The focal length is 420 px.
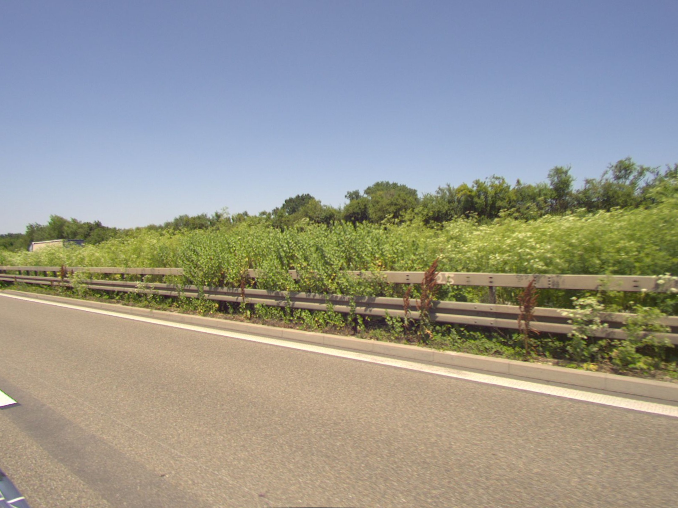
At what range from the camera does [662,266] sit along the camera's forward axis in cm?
527

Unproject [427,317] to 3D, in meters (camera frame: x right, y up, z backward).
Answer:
(1.30, -0.91, -6.34)

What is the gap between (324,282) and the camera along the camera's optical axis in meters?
7.75

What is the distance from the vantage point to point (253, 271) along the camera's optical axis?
924 centimetres

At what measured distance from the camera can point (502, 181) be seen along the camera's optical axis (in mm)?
31772

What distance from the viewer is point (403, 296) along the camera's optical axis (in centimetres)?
728

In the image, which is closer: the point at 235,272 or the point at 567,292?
the point at 567,292

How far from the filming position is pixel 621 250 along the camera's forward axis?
5.44 meters

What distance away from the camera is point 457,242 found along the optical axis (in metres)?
8.01

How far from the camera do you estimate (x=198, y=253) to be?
10.5m

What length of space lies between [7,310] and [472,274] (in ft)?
45.1

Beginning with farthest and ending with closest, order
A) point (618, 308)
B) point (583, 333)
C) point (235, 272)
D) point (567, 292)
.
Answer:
1. point (235, 272)
2. point (567, 292)
3. point (583, 333)
4. point (618, 308)

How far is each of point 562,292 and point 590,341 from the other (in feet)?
2.47

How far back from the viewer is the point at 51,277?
59.8 ft

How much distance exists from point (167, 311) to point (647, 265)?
32.3 feet

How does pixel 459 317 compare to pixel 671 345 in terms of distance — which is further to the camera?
pixel 459 317

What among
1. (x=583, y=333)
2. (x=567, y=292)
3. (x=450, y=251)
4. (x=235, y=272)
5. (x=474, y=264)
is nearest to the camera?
(x=583, y=333)

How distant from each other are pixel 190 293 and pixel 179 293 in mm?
638

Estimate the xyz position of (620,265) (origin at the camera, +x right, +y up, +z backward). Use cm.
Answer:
(360, -14, -562)

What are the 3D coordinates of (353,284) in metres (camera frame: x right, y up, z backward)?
(0.25, -0.55, -7.75)

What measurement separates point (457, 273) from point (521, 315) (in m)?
1.03

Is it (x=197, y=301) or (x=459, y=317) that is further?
(x=197, y=301)

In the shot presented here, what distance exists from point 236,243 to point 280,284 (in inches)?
73.4
